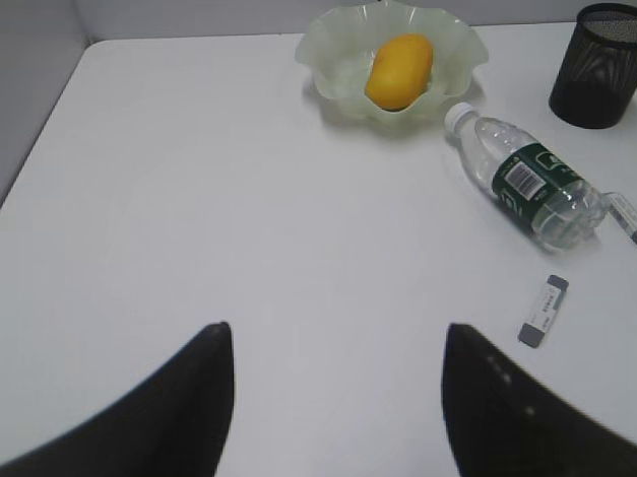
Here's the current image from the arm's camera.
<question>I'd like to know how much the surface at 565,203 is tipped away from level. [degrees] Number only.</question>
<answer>35</answer>
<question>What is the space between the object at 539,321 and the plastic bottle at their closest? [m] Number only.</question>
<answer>0.027</answer>
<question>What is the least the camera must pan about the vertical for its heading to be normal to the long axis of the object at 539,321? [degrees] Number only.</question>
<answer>54</answer>
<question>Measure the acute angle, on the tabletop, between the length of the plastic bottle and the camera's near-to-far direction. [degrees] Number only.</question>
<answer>27</answer>
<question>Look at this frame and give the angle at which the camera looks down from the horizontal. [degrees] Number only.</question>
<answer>51</answer>
